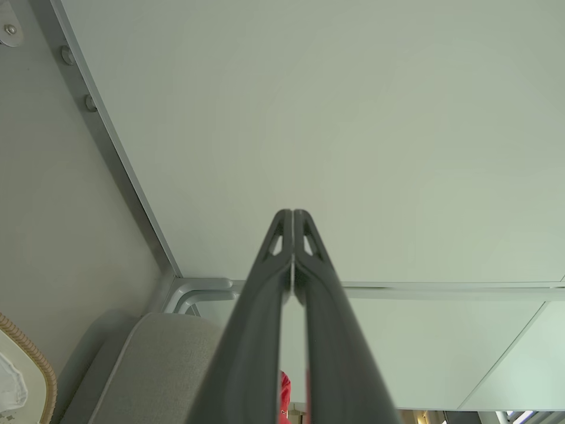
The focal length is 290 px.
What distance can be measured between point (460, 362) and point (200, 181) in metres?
1.144

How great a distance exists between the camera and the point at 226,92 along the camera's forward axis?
1.754 feet

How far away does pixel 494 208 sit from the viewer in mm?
631

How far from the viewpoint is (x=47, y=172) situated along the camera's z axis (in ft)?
1.737

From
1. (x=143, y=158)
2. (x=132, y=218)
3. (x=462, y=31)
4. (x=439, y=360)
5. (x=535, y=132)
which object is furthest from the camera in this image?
(x=439, y=360)

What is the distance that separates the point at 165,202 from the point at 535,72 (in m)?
0.799

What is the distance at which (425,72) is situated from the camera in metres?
0.476

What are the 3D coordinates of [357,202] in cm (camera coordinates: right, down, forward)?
(17.7, -2.3, 66.6)

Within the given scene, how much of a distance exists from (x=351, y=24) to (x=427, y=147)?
276 millimetres

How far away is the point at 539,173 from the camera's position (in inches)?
22.32

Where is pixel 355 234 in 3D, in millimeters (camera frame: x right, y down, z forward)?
(187, 56, 728)

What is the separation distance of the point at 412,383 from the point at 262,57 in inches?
53.87

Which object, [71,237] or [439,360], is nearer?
[71,237]

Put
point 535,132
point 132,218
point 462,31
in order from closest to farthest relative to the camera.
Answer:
point 462,31, point 535,132, point 132,218

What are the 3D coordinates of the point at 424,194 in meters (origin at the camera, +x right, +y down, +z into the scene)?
(0.317, -0.041, 0.630)

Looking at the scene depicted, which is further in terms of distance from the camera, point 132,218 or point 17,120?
point 132,218

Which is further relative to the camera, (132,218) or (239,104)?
(132,218)

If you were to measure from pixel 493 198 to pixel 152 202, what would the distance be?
802 millimetres

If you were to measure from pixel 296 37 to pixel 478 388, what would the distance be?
1511mm

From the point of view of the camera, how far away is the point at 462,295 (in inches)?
32.53

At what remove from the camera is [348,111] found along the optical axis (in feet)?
1.753

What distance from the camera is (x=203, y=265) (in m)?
0.852

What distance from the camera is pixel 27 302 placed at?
49.0 centimetres
